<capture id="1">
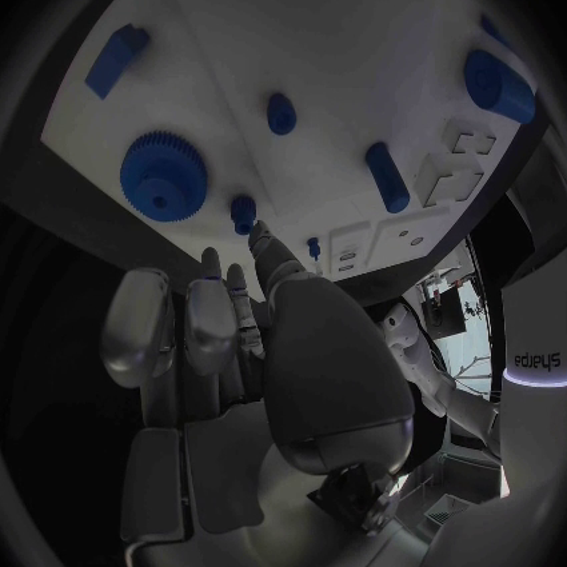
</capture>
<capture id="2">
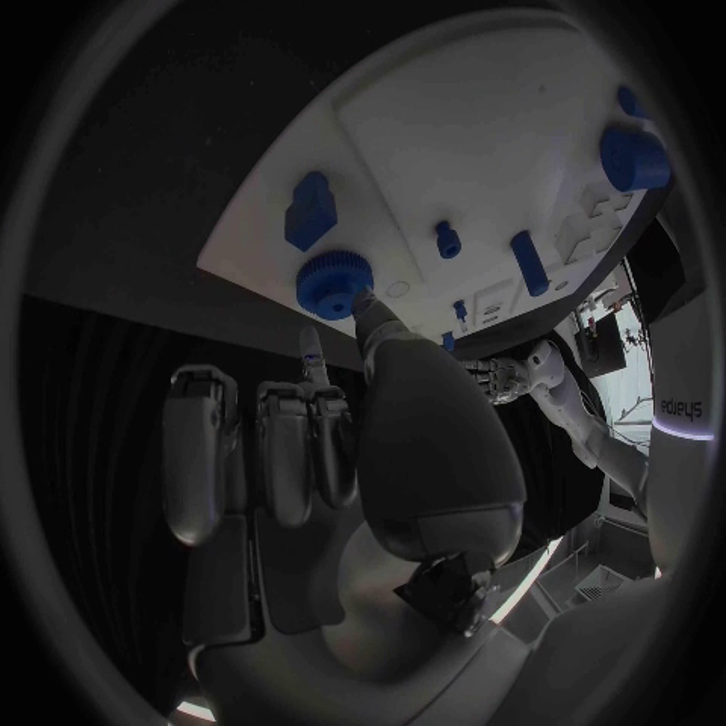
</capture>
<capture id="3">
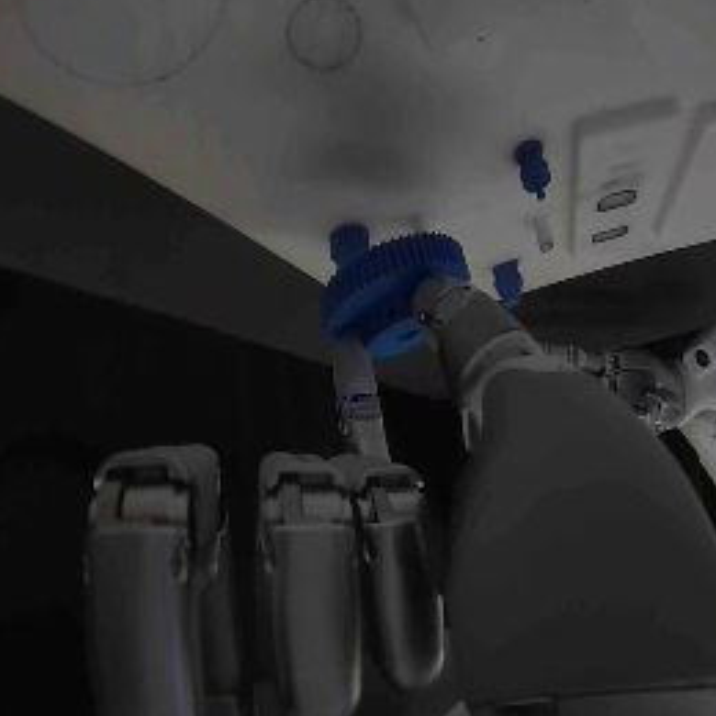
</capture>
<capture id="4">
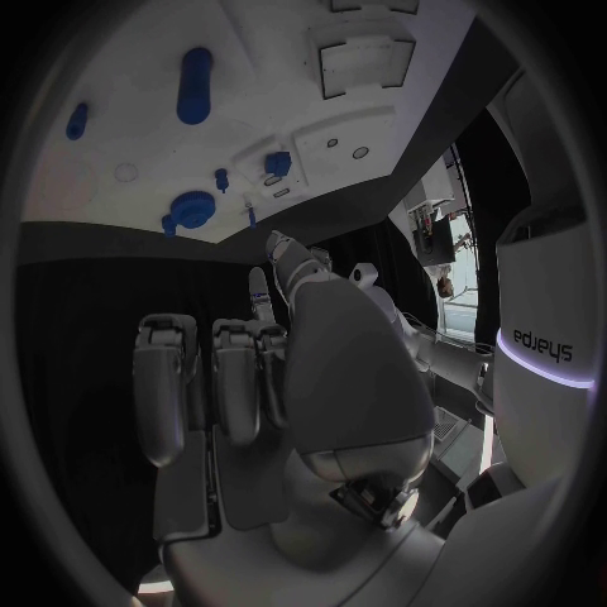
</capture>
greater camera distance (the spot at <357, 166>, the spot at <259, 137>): spot at <357, 166>
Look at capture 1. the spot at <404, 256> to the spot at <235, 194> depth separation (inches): 6
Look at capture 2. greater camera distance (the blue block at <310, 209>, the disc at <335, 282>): disc
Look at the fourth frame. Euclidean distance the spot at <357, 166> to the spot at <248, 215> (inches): 8
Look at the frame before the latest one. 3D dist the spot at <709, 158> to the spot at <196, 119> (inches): 9
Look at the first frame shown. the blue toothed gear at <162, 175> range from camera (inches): 3
